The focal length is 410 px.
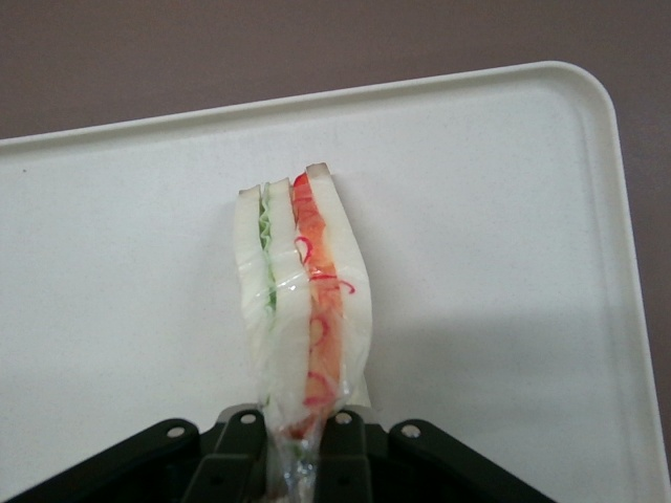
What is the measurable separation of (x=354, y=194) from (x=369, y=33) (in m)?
0.092

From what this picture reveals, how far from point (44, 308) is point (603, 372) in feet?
1.022

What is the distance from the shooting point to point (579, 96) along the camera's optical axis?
221 millimetres

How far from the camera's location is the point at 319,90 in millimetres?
228

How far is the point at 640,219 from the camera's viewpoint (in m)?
0.221

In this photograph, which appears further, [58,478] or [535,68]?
[535,68]

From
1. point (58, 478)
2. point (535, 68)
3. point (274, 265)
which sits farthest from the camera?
point (535, 68)

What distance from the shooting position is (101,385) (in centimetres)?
22.7

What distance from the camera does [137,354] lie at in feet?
0.742

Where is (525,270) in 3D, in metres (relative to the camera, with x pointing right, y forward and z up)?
(0.102, 0.221, -0.008)

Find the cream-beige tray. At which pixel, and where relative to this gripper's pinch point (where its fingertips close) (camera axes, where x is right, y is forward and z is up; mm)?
(502, 230), offset (102, 59, 67)

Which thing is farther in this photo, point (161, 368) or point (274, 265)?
point (161, 368)

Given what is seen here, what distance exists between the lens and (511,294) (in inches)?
8.70

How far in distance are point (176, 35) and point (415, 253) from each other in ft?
0.604

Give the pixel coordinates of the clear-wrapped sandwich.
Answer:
(305, 304)

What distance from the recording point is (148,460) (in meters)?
0.098

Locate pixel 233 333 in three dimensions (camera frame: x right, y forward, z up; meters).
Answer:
(-0.058, 0.225, -0.043)

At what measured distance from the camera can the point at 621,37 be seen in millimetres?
224

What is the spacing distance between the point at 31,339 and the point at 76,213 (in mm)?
75
